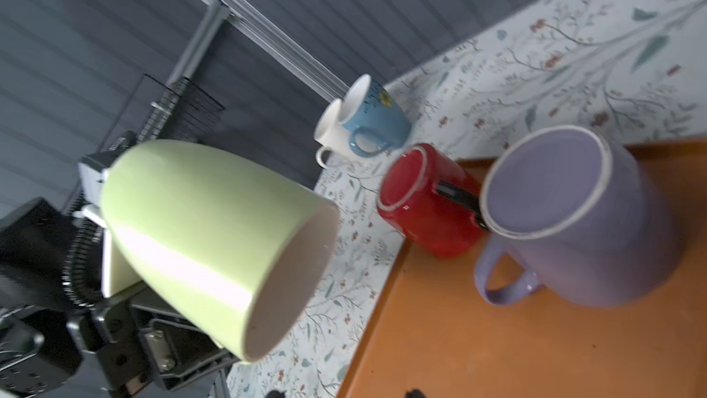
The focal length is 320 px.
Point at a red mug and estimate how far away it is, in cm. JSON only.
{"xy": [428, 202], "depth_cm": 29.1}
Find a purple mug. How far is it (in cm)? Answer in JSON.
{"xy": [586, 221], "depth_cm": 16.2}
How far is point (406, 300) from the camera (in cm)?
36.2
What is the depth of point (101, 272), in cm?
22.6
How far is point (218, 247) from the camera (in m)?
0.14
